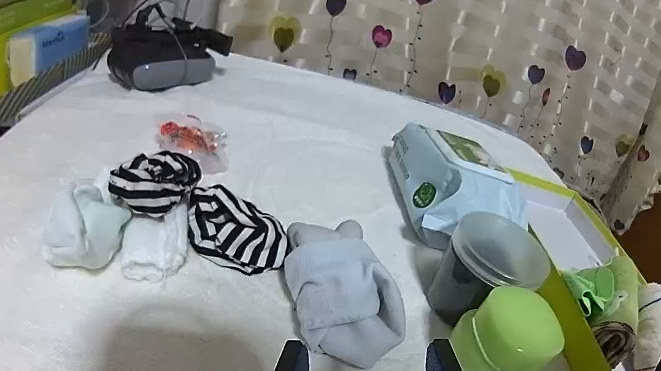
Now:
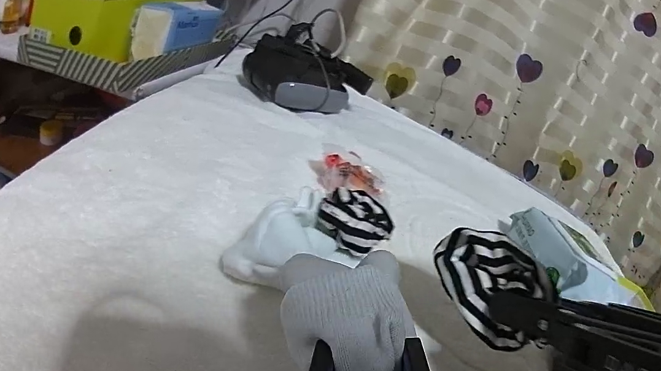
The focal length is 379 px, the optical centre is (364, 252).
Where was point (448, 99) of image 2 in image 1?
[341, 39]
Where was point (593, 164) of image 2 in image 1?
[518, 73]
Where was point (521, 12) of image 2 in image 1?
out of view
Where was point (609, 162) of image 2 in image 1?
[534, 68]
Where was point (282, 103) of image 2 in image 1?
[143, 87]
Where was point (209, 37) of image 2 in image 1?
[83, 44]
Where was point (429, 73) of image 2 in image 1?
[314, 18]
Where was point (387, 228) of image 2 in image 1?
[186, 182]
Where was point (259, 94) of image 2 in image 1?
[125, 85]
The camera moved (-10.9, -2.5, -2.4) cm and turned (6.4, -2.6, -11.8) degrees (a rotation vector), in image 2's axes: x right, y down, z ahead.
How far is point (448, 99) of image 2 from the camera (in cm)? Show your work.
Match in image 1: (341, 39)
Lens distortion: too large to triangulate
Depth by eye: about 73.3 cm
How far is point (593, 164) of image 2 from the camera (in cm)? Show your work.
Match in image 1: (518, 73)
Lens distortion: too large to triangulate
Depth by eye: about 78.8 cm
